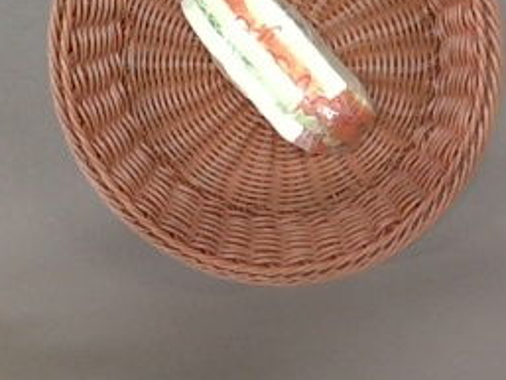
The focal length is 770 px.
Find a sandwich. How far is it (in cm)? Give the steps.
Location: (278, 50)
Opposite edges: (238, 88), (304, 26)
Apparent span = √((304 - 238)² + (88 - 26)²) = 91 px
Physical span ≈ 5.3 cm
Depth = focal length · physical span / apparent span = 770 · 5.3 / 91 = 44.8 cm
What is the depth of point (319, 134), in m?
0.431
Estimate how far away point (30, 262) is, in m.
0.592
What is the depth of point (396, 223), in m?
0.532
